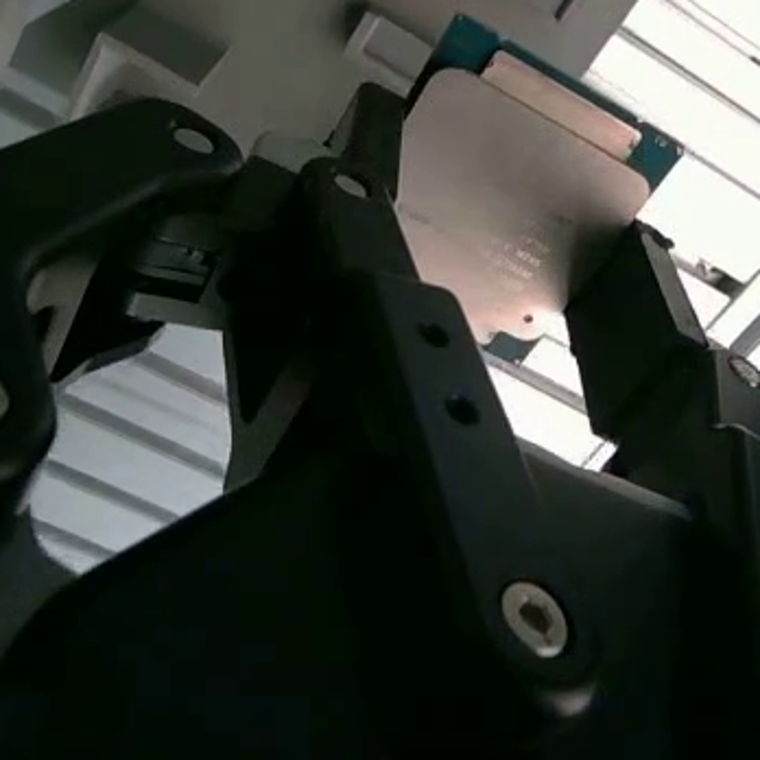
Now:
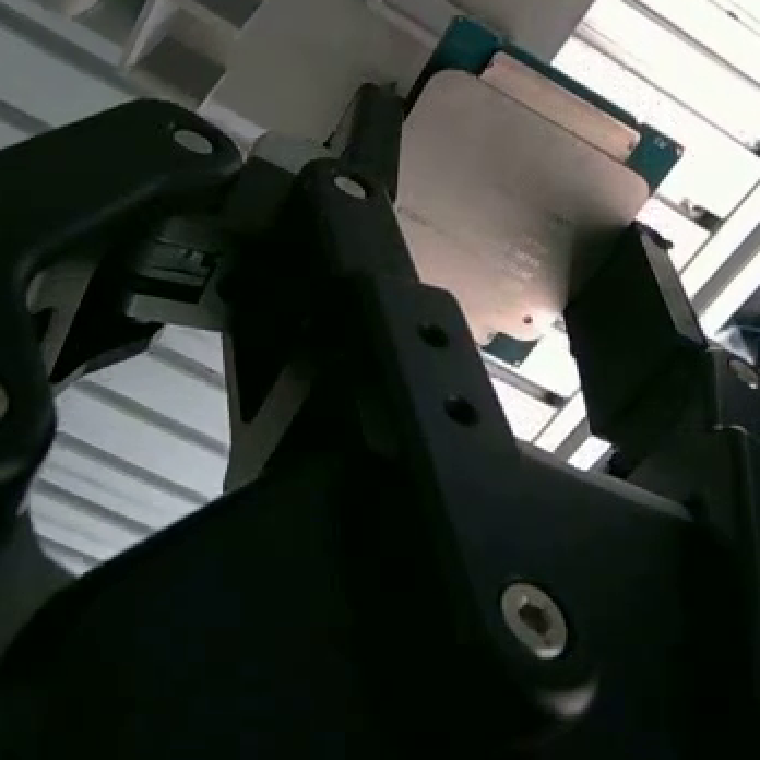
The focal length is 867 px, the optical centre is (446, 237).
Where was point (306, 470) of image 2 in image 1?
on the gripper
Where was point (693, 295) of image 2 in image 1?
hidden
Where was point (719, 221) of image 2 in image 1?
[739, 285]
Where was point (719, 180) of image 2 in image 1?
[740, 241]
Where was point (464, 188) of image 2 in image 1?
moved
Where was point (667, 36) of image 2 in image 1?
[683, 84]
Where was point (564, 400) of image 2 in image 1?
hidden
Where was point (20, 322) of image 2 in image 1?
on the gripper
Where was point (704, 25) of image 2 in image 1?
[725, 72]
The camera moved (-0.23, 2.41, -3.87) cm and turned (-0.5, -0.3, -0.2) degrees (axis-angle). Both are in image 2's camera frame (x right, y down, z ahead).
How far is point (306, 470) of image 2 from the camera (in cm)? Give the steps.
In image 1: it moves with the camera, so can't triangulate
Depth ≈ 7.5 cm
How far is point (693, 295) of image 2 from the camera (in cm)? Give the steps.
In image 1: hidden, so can't triangulate
Depth ≈ 40.0 cm
